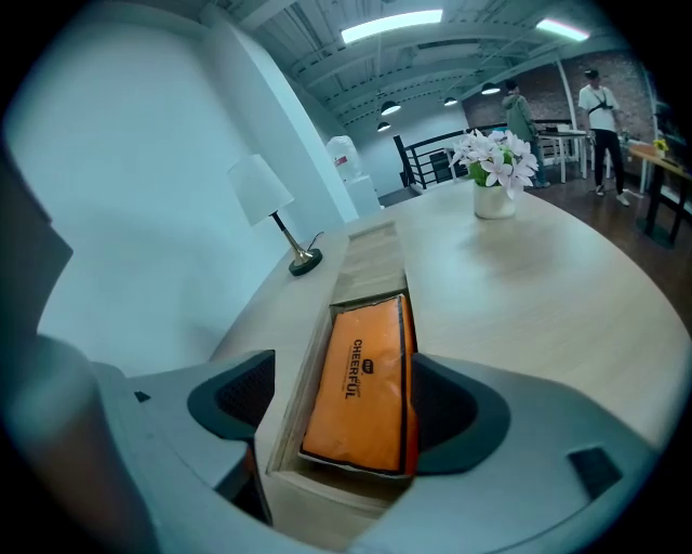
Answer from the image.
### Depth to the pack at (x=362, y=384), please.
115 mm.

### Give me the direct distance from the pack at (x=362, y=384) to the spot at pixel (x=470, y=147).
Roughly 462 mm.

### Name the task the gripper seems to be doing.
Picking up or placing a packet

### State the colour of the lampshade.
The lampshade is white.

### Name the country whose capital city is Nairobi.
Kenya

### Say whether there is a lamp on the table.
Yes, there is.

